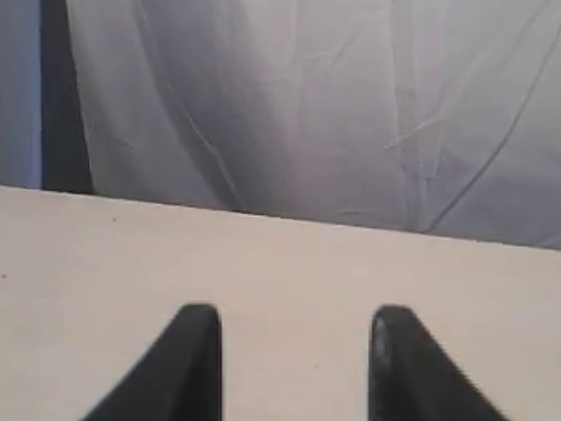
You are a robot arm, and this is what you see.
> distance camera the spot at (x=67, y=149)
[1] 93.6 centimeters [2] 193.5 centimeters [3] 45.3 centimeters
1
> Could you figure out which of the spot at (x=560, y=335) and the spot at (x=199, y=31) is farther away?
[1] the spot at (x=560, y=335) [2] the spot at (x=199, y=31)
2
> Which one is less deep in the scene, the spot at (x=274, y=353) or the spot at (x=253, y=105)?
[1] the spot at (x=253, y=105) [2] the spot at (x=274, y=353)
2
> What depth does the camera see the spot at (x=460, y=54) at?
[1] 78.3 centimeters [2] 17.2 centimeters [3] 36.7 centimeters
1
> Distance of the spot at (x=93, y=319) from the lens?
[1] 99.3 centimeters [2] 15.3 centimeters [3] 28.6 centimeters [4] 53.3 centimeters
4
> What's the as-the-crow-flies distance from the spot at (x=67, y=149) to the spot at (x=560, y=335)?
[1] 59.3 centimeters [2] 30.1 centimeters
1
